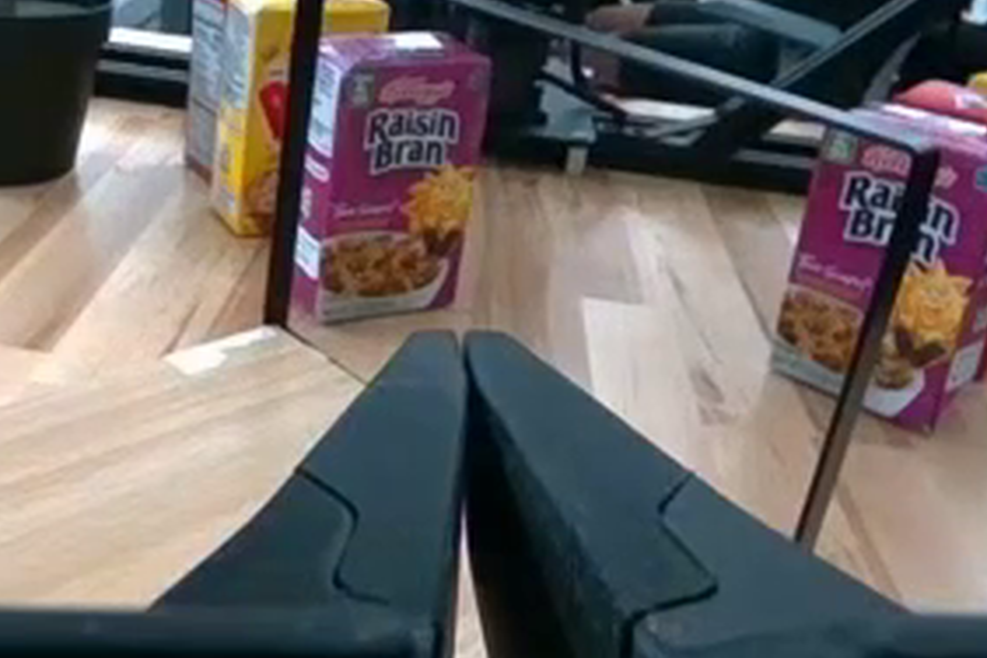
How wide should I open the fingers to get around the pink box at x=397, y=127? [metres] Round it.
0.08 metres.

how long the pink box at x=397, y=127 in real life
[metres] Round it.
0.13 metres.

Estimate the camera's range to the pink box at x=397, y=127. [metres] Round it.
0.50 metres.

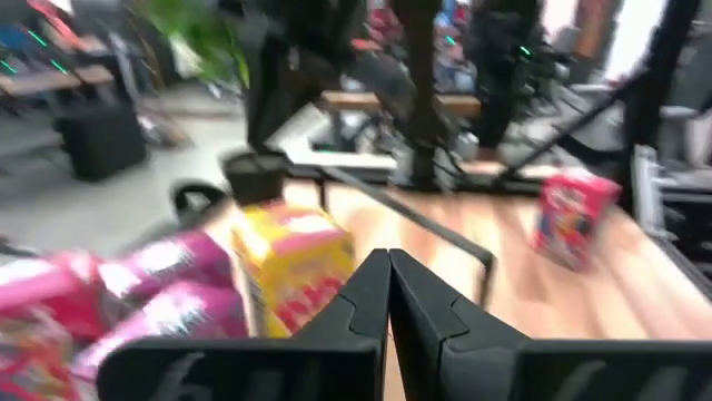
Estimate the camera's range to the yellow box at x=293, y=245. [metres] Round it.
0.25 metres.

